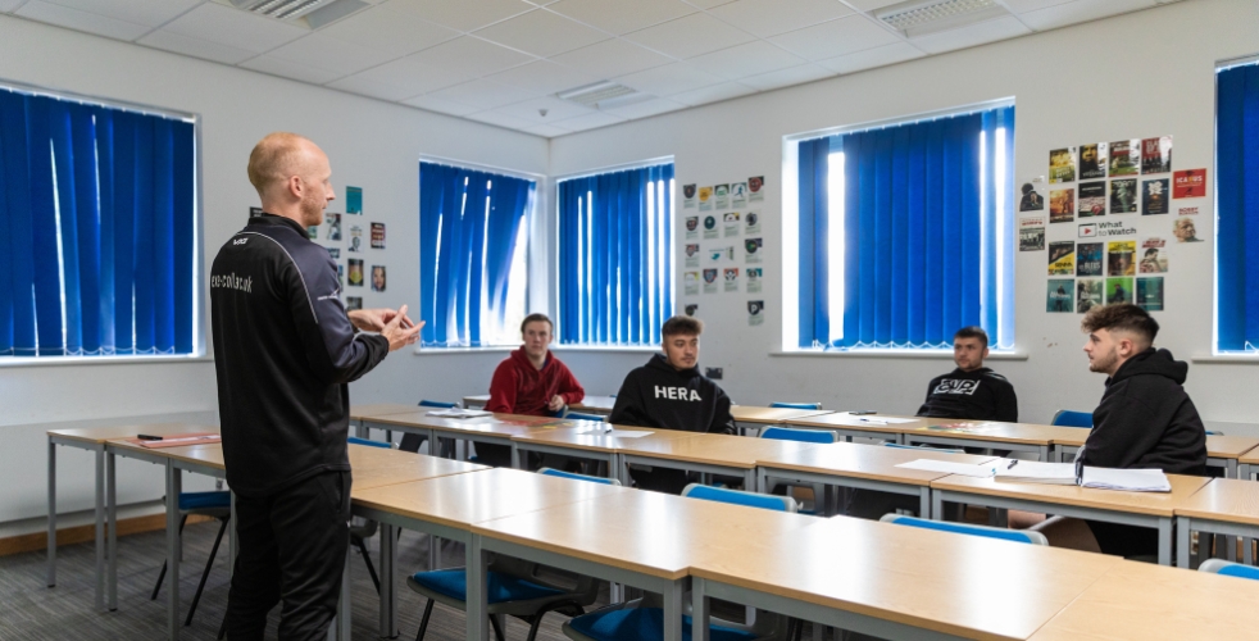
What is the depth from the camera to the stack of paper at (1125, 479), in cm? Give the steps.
Edge pixels: (1080, 478), (1169, 481)
Physical size across the view ≈ 27.2 cm
Size in the image = sqrt((1169 - 1080)^2 + (481 - 478)^2) = 89 px
Focal length ≈ 820 px
Distance from the camera = focal length * physical size / size in the image = 820 * 27.2 / 89 = 250.6 cm
